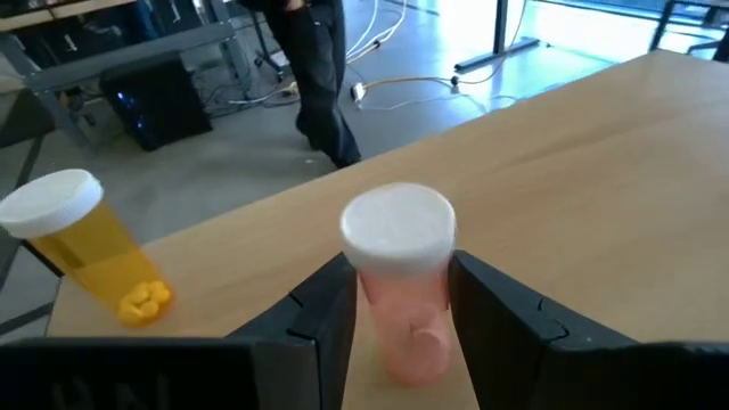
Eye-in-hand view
Relative to the jaws and in their own frame, the red-pink medicine bottle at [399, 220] is 0.1 inches to the left, 0.8 inches up and 0.4 inches back.
The left/right gap between the gripper fingers and the white cap at [47, 205] measures 4.3 inches to the left.
